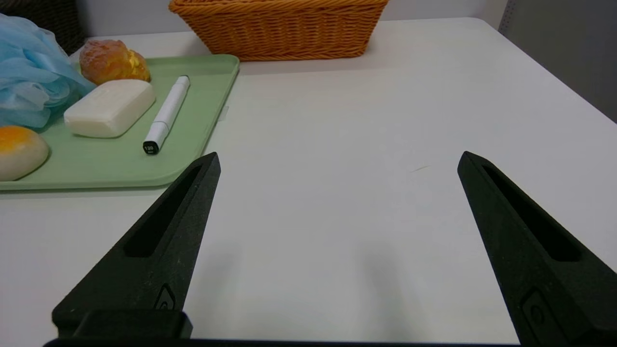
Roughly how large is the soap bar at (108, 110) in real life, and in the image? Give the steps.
Actual size ~ 9.2 cm
Edge pixels: (77, 134), (147, 82)
Size in the image = sqrt((147 - 77)**2 + (134 - 82)**2) = 87 px
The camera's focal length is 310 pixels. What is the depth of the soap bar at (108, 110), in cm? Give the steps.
Distance from the camera = focal length * actual size / size in the image = 310 * 9.2 / 87 = 32.8 cm
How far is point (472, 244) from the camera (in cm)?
21.0
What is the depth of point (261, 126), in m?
0.330
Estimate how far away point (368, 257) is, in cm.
20.8
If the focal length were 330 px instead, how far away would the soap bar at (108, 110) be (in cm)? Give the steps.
Distance from the camera = focal length * actual size / size in the image = 330 * 9.2 / 87 = 34.9 cm
